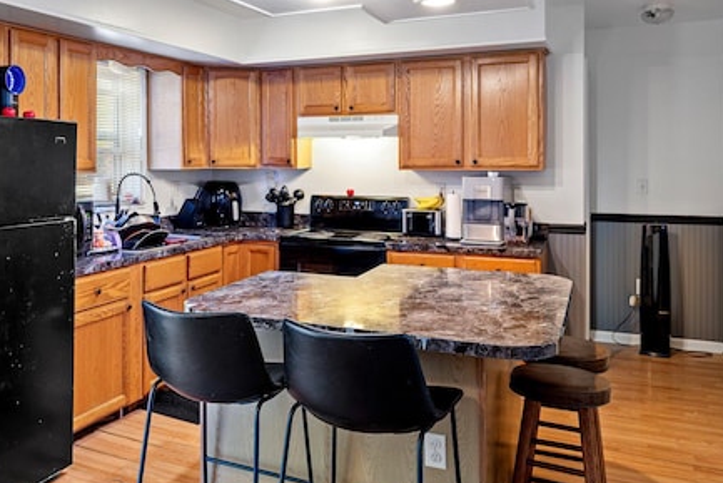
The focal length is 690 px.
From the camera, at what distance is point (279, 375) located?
2189mm

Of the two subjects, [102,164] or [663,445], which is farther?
[102,164]

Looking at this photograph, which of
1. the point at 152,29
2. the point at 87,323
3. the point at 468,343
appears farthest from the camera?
the point at 152,29

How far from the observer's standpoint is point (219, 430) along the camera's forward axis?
8.35ft

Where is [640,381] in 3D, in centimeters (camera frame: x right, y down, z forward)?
(176, 89, 457)

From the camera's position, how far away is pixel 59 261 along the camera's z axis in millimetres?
2877

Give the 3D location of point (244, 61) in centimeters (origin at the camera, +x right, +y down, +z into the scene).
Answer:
(-83, -128, 487)

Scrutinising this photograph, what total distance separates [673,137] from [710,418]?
222 centimetres

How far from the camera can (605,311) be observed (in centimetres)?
551

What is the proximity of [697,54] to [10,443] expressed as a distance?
5062 mm

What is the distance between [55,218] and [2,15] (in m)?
1.08

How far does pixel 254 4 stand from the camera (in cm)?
293

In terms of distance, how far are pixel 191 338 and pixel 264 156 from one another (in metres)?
3.20

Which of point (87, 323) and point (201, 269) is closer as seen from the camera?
point (87, 323)

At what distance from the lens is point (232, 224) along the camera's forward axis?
17.2 feet

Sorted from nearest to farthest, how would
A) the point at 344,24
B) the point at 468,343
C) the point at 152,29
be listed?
the point at 468,343 → the point at 152,29 → the point at 344,24

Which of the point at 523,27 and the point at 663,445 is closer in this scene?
the point at 663,445

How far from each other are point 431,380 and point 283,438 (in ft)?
1.94

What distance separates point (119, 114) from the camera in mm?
4483

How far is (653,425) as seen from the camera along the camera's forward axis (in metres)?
3.81

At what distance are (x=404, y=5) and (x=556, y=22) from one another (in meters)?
2.09

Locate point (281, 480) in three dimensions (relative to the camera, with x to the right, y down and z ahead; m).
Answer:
(-0.25, 0.73, 2.09)

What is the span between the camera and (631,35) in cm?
534
